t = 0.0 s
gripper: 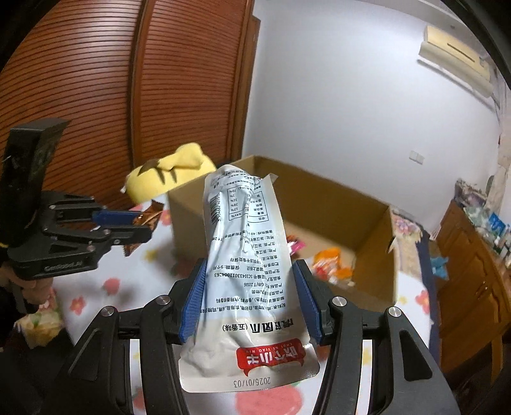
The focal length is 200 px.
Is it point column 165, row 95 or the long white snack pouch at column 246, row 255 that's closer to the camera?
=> the long white snack pouch at column 246, row 255
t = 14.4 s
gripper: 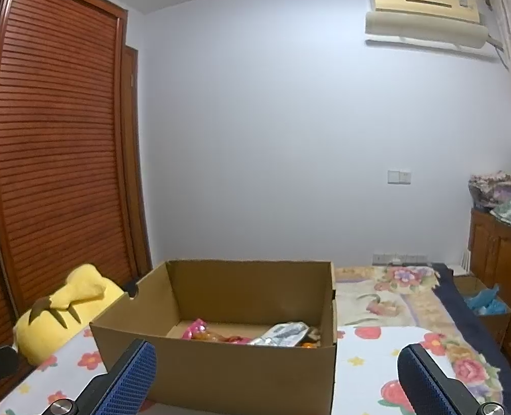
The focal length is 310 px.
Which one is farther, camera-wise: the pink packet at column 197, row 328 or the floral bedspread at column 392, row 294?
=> the floral bedspread
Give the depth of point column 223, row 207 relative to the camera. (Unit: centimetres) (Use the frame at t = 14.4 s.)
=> 232.8 centimetres
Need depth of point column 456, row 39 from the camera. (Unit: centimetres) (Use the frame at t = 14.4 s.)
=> 161.9 centimetres
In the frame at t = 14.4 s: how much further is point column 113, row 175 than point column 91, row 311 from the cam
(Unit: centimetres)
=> 56.0 centimetres
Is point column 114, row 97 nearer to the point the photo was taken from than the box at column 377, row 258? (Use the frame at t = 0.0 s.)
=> no
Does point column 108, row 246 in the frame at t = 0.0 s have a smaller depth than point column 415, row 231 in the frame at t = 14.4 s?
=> yes
